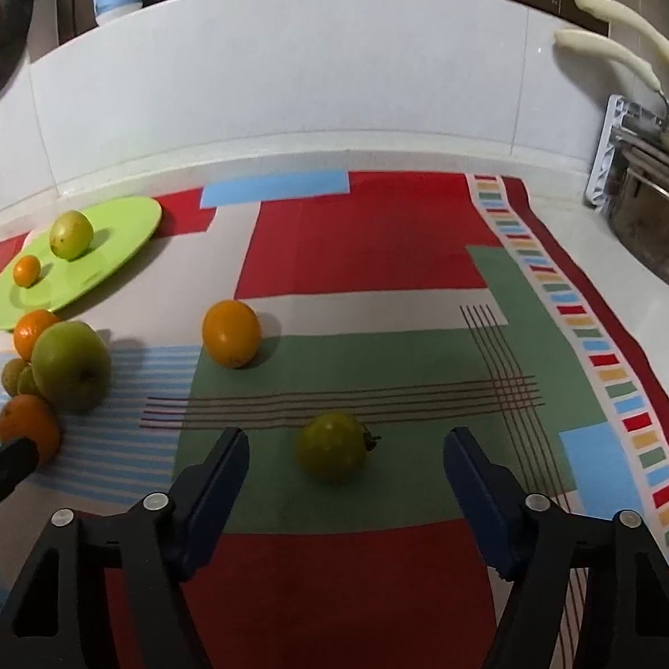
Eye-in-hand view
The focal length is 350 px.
1. Which arrow key, right or left, moves a cursor on this image from the green tomato at 333,446 toward the orange at 232,333?
left
2. Which of the orange at 232,333 or the green tomato at 333,446 could be slid right, as the camera sees it, without getting any closer to the other?
the green tomato
